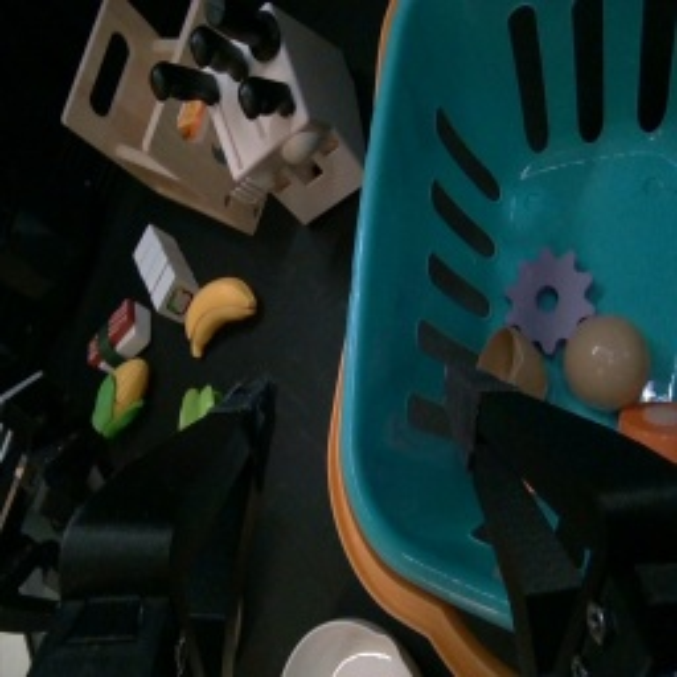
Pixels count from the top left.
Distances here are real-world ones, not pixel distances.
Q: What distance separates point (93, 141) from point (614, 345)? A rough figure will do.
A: About 491 mm.
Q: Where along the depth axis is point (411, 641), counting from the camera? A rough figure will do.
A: About 251 mm.
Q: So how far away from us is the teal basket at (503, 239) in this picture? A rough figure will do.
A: About 268 mm.
